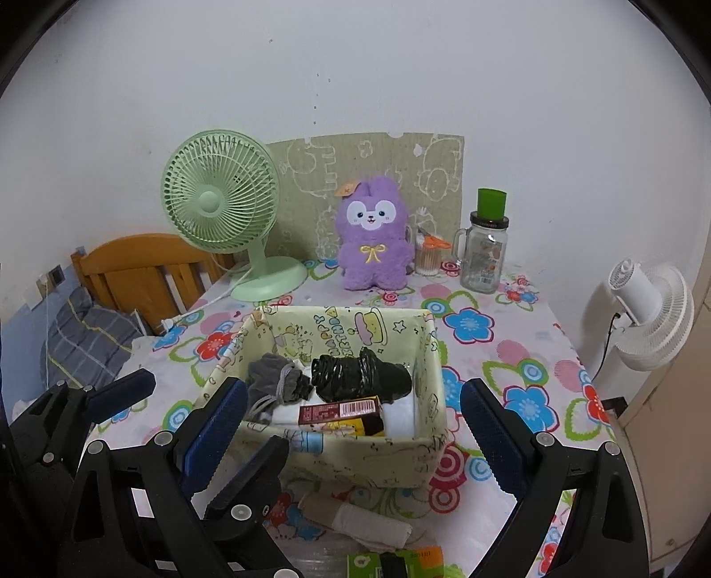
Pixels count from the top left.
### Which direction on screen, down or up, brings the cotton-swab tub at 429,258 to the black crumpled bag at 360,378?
down

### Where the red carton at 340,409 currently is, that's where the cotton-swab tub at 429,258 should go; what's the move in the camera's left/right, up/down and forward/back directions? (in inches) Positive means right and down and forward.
(-6.4, +7.2, -11.6)

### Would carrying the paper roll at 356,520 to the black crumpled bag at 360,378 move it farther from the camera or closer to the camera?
farther

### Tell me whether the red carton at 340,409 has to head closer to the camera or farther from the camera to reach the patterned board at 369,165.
farther

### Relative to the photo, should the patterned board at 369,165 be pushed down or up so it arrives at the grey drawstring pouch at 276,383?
down

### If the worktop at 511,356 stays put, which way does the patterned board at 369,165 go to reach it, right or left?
right

